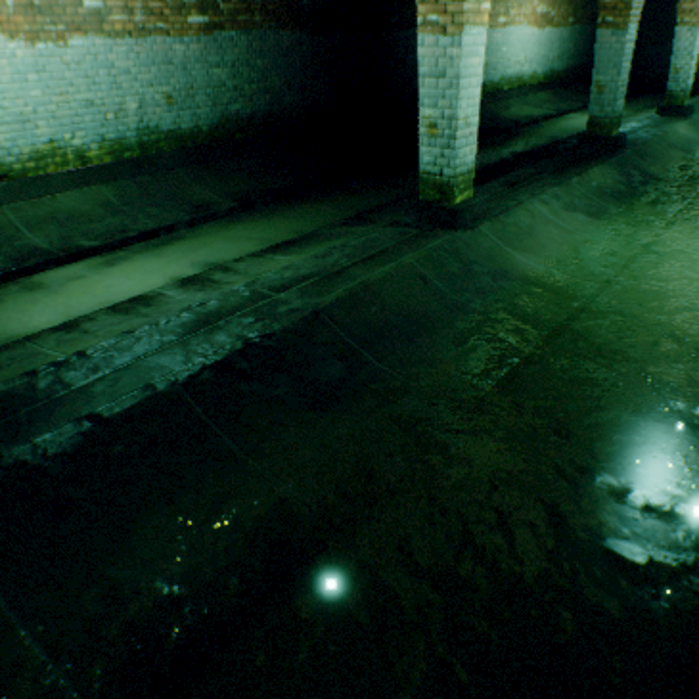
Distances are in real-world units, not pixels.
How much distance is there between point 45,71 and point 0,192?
5.18 feet

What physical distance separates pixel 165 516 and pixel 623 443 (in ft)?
8.79

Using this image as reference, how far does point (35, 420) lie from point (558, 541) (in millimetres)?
2768

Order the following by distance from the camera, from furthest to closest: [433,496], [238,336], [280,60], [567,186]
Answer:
[280,60]
[567,186]
[238,336]
[433,496]

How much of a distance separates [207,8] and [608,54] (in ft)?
20.0

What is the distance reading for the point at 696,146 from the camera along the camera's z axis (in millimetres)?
11236

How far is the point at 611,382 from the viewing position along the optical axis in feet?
14.5

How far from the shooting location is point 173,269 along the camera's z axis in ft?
21.7

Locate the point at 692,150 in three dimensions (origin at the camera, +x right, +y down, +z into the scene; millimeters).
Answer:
(6357, -3708, 10936)

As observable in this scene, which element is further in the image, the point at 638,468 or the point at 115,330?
the point at 115,330

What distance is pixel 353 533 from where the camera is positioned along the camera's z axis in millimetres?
3187

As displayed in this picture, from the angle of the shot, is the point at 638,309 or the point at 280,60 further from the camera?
the point at 280,60

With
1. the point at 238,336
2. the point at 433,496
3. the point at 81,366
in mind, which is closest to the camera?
the point at 433,496

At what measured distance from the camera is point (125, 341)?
409 cm

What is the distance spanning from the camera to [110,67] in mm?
7902

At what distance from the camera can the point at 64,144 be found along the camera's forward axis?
7781 millimetres

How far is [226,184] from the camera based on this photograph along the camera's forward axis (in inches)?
359

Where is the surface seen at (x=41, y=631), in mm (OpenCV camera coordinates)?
(-1222, 1104, 2576)

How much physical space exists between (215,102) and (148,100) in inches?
47.5

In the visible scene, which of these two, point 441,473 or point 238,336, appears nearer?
point 441,473

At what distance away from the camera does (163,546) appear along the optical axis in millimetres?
2943

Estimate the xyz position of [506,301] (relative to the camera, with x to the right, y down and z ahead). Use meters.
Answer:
(1.36, -0.43, 5.27)

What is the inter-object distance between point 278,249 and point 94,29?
4002 mm
